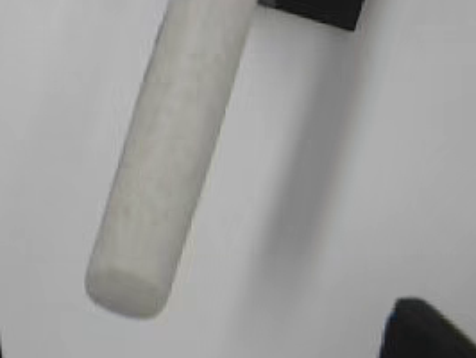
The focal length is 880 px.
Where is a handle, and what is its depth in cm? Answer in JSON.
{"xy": [174, 127], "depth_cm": 17.9}
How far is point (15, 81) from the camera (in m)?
0.33
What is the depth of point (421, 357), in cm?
10.0
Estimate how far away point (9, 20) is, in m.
0.33
